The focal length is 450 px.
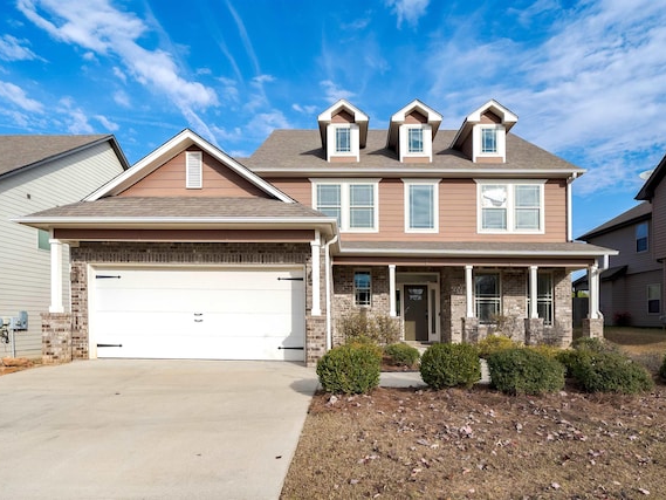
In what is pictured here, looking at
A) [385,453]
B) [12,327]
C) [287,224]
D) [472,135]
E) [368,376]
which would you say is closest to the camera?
[385,453]

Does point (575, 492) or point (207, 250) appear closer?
point (575, 492)

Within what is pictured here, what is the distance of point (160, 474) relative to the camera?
416 cm

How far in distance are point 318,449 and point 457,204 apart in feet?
38.4

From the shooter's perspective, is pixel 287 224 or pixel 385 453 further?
pixel 287 224

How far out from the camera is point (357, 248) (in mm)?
13677

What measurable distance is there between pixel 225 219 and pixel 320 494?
656cm

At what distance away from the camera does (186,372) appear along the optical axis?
8.74 meters

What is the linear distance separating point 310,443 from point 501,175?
12272 millimetres

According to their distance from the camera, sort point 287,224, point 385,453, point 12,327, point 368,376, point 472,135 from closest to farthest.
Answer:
1. point 385,453
2. point 368,376
3. point 287,224
4. point 12,327
5. point 472,135

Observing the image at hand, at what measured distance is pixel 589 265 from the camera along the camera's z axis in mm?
13933

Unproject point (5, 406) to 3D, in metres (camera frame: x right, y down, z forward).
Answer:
(-4.71, 2.25, 6.52)

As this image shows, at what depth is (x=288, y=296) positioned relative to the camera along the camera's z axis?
10.1 meters

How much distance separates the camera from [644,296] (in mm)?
21060

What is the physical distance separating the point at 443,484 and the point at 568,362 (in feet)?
16.9

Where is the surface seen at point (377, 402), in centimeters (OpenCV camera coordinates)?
(64, 218, 641)

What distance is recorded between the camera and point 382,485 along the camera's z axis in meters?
3.81

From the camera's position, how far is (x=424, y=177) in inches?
589

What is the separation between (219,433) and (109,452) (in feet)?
3.76

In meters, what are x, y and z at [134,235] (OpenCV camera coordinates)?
(-4.31, -0.31, 9.77)

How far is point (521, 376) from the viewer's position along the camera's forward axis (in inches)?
262

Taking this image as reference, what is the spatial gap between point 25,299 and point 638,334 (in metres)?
21.1
